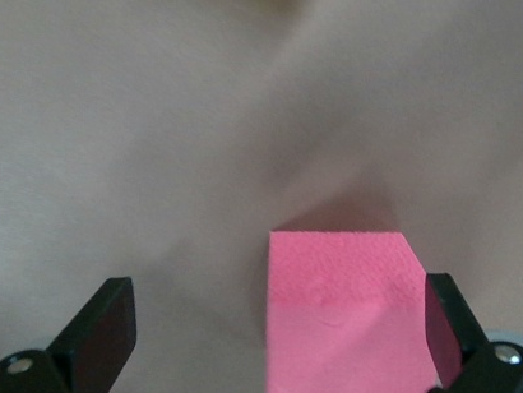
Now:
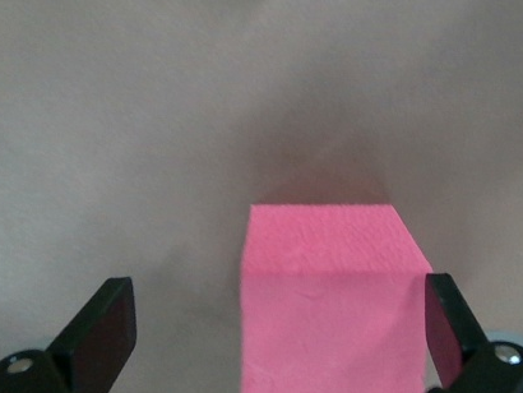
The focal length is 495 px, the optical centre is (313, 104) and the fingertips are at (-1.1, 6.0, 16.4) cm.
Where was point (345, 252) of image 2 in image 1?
[361, 281]
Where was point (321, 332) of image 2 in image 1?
[340, 357]
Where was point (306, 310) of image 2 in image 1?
[327, 337]
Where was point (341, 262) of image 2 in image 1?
[359, 292]
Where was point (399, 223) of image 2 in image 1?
[410, 253]
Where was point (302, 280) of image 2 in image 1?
[324, 309]
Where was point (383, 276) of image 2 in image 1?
[398, 306]
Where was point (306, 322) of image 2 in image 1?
[327, 348]
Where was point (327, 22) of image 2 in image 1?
[344, 62]
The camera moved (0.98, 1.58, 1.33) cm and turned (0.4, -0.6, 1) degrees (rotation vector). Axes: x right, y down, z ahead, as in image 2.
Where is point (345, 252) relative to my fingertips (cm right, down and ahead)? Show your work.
In image 1: (361, 281)
Lens distortion: small
With the camera's turn undone = (361, 281) rotated by (-0.4, 0.6, -1) degrees = (369, 284)
Parallax in y = 284 - 252 = 32 px
Pixels from centre = 284 - 104 = 180 px
Depth = (focal length × move down - pixels from centre × move ahead) / parallax = (495 × 1.58 - 180 × 1.33) / 32 = (782.1 - 239.4) / 32 = 542.7 / 32 = 17.0 cm
Right of the camera = (x - centre x) × depth / focal length = (345 - 313) × 17.0 / 495 = 1.1 cm
Down from the camera = (y - centre y) × depth / focal length = (252 - 104) × 17.0 / 495 = 5.1 cm
From the fingertips = (right, down, depth) - fingertips = (1.1, 5.1, 17.0) - (-1.1, 6.0, 16.4) = (2.2, -0.9, 0.6) cm
If I closed now, would that point be between the fingertips? maybe
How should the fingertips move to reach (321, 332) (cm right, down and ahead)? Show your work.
In image 1: (340, 357)
Lens distortion: small
With the camera's turn undone = (340, 357) rotated by (-0.4, 0.6, -1) degrees = (350, 361)
Parallax in x = 350 - 321 = 29 px
Pixels from centre = 350 - 313 = 37 px
Depth = (focal length × move right - pixels from centre × move ahead) / parallax = (495 × 0.98 - 37 × 1.33) / 29 = (485.1 - 49.21) / 29 = 435.89 / 29 = 15.0 cm
Right of the camera = (x - centre x) × depth / focal length = (321 - 313) × 15.0 / 495 = 0.2 cm
Down from the camera = (y - centre y) × depth / focal length = (332 - 104) × 15.0 / 495 = 6.9 cm
From the fingertips = (right, down, depth) - fingertips = (0.2, 6.9, 15.0) - (-1.1, 6.0, 16.4) = (1.3, 0.9, -1.4) cm
If I closed now, would that point be between the fingertips? yes
